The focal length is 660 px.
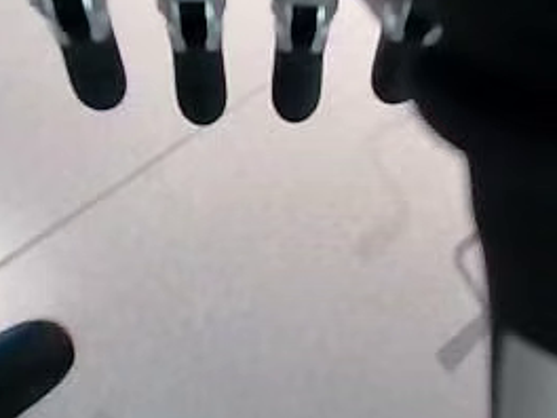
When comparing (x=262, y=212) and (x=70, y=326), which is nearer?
(x=70, y=326)

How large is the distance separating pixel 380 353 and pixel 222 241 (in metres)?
0.199

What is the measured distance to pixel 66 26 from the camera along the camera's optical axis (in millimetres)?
155

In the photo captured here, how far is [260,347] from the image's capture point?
2.079ft

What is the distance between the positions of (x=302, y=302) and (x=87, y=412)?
0.770 feet

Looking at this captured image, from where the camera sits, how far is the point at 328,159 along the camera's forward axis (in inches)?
29.21

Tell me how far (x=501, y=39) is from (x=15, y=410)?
578mm

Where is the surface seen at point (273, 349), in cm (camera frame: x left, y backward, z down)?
(0.6, -63.6, 13.7)

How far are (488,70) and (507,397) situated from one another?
0.149 ft

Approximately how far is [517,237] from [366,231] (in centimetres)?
64.3

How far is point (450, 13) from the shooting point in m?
0.074

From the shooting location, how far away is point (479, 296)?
72.3 cm

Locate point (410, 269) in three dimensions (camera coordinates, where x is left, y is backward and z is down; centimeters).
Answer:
(-14.2, -71.4, 6.5)

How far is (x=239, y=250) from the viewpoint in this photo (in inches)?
26.41

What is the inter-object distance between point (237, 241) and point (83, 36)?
519mm

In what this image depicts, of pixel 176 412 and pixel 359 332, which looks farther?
pixel 359 332

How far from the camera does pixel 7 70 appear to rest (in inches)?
27.16

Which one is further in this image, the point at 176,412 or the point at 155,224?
the point at 155,224

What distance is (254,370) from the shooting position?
2.042ft

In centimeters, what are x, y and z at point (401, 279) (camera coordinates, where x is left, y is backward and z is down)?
(-13.2, -70.6, 7.5)

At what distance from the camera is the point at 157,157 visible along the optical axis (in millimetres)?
692
